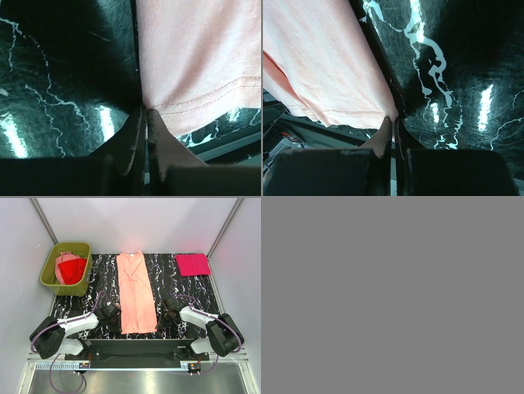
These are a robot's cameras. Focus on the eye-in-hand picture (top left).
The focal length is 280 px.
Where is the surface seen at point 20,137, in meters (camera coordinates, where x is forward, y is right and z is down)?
(0.135, -0.052, 0.018)

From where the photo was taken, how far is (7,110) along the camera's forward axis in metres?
0.12

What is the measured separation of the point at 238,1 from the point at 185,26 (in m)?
0.03

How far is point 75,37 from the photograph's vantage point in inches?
4.42

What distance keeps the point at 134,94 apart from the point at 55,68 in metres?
0.04

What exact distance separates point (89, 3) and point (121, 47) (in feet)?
0.08

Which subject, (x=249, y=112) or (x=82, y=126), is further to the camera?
(x=249, y=112)

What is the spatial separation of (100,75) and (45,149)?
0.05 metres

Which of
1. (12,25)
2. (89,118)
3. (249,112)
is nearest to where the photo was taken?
(12,25)

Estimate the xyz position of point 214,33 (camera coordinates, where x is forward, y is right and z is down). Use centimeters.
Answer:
(12.9, 4.1, -3.1)

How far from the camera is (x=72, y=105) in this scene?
0.439 feet

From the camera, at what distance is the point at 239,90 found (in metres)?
0.16

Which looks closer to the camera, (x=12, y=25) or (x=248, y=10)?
(x=12, y=25)

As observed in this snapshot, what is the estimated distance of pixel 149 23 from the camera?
0.376 feet

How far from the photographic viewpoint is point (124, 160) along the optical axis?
0.264ft

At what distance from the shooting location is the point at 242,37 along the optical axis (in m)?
0.14

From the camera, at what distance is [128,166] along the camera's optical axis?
0.07 meters

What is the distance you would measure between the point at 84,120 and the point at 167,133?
5.3 centimetres

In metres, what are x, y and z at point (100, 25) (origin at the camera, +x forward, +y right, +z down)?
(0.112, -0.012, -0.030)

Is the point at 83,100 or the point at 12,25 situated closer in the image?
the point at 12,25

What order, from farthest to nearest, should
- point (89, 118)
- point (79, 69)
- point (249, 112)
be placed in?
point (249, 112) > point (89, 118) > point (79, 69)

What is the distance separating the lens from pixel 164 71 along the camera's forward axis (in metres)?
0.13
